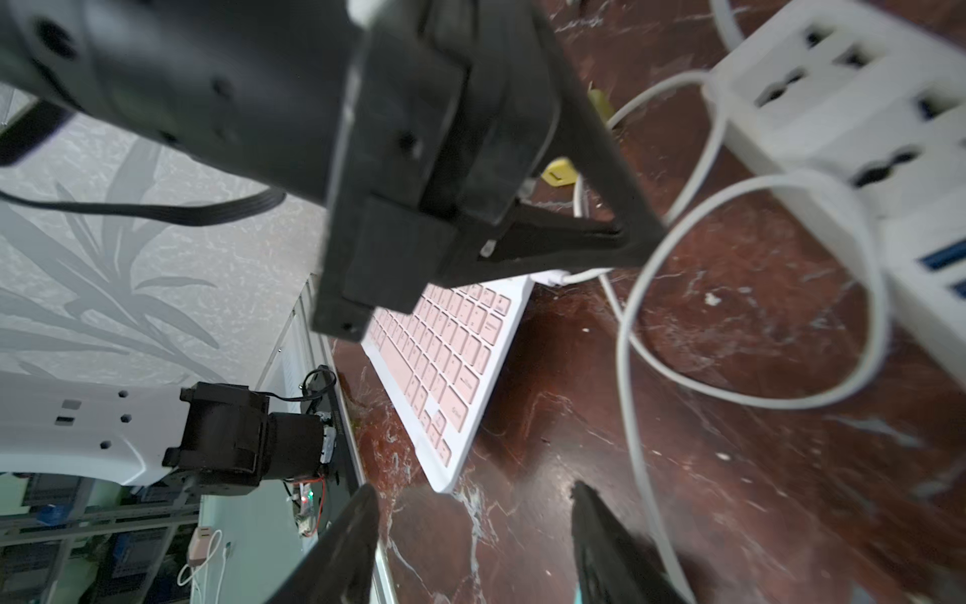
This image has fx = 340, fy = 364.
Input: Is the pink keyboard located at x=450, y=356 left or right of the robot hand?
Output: Left.
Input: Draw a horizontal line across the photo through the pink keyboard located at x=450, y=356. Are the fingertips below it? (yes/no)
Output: Yes.
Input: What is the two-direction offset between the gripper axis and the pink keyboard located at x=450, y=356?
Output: Left by 1.6 centimeters and down by 4.0 centimeters.
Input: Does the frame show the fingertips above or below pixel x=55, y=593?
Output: Above.
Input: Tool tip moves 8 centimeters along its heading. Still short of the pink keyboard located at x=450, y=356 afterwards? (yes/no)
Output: Yes.
